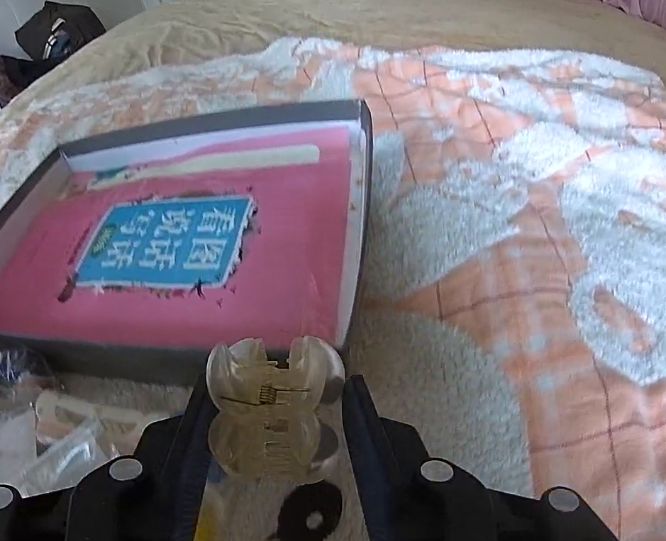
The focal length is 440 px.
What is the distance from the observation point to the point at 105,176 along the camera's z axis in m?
0.37

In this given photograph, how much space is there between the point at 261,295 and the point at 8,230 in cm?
25.2

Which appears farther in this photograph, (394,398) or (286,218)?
(286,218)

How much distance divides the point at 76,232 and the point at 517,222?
0.33 metres

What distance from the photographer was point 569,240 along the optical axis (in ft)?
0.79

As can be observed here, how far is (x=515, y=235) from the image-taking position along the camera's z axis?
0.25 m

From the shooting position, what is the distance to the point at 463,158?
31.0 cm

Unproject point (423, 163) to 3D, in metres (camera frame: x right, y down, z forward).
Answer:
(0.067, -0.078, 0.311)

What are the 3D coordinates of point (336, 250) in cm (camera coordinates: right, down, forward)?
(0.2, -1.2, 26.2)

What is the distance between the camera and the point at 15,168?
17.44 inches

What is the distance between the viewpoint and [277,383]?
0.11 metres

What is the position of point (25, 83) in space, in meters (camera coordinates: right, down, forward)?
(-1.220, -0.782, 1.320)

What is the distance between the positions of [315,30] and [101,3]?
8.755 feet

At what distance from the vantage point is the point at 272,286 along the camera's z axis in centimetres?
24.6

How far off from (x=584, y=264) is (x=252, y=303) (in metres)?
0.19

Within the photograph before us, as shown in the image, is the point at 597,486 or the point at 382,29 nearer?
the point at 597,486

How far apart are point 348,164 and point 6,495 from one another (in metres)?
0.31

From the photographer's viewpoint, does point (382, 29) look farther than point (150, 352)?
Yes

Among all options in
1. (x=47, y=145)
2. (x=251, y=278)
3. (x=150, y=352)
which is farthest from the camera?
(x=47, y=145)

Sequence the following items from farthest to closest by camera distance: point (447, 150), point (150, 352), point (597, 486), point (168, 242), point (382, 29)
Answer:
1. point (382, 29)
2. point (447, 150)
3. point (168, 242)
4. point (150, 352)
5. point (597, 486)

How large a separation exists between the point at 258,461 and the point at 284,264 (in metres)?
0.16

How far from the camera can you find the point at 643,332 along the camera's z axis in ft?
0.61

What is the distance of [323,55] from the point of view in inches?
17.44
